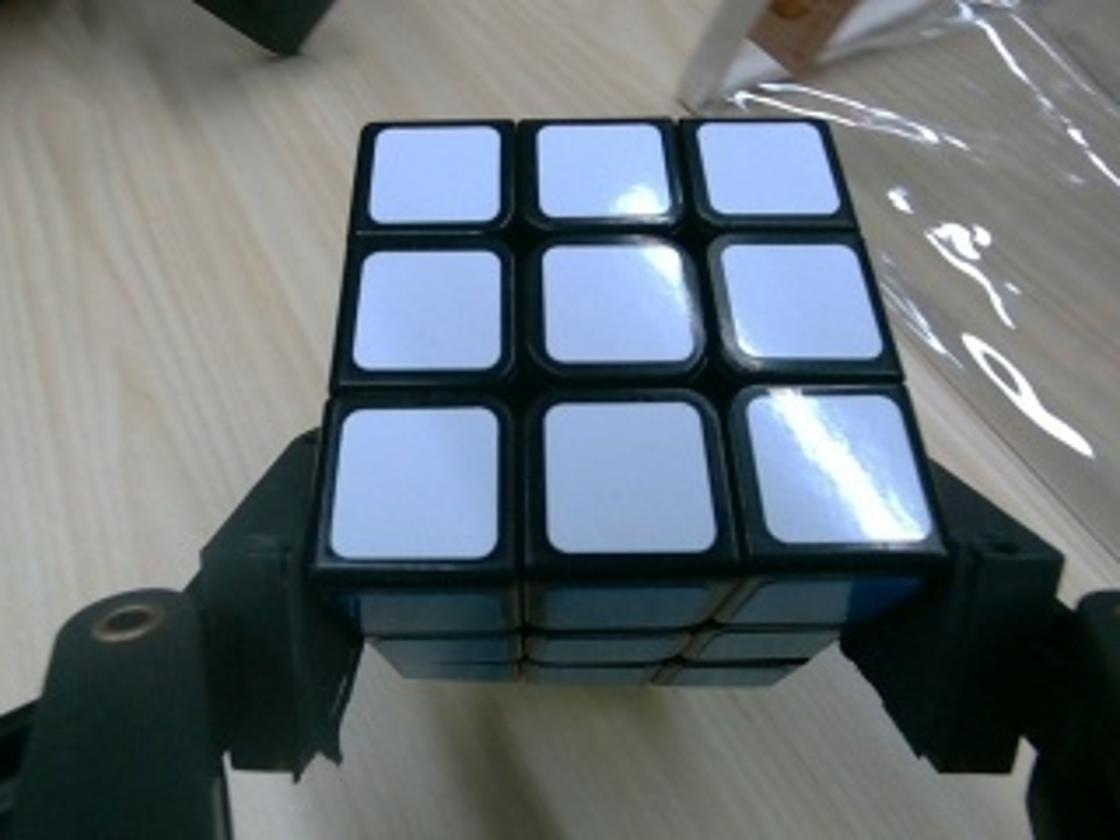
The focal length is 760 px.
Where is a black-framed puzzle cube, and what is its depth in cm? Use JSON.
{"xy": [628, 498], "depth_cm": 6.1}
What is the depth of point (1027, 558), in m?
0.06
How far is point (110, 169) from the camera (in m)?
0.20
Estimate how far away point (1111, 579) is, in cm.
14.9
